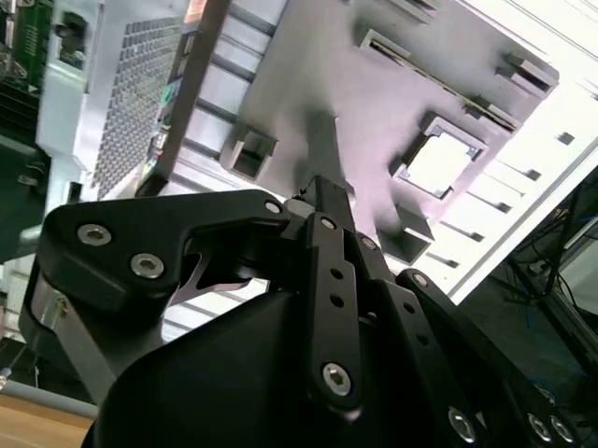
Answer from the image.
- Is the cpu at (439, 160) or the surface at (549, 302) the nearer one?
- the cpu at (439, 160)
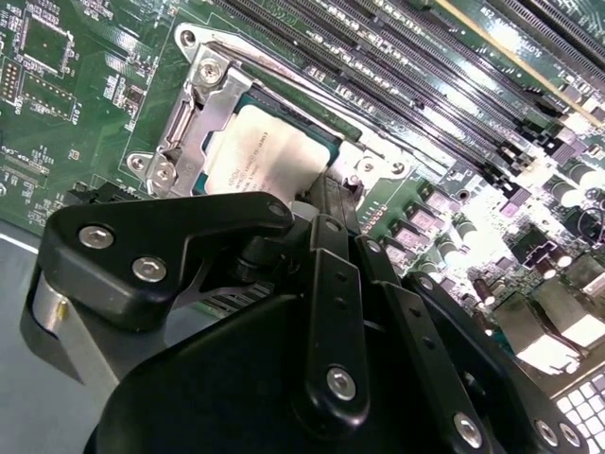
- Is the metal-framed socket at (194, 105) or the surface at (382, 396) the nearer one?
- the surface at (382, 396)
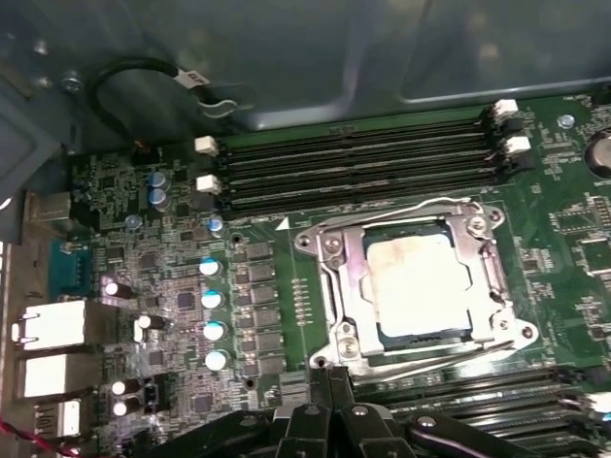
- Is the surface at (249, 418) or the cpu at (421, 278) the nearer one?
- the surface at (249, 418)
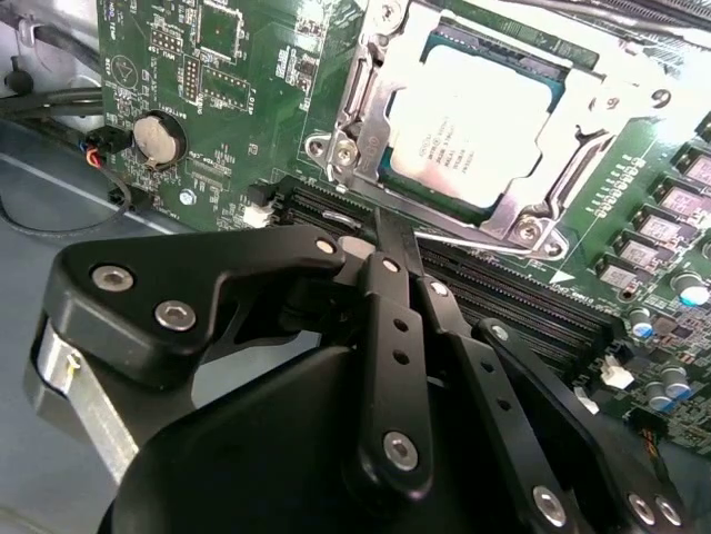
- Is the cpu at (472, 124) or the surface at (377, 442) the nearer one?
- the surface at (377, 442)
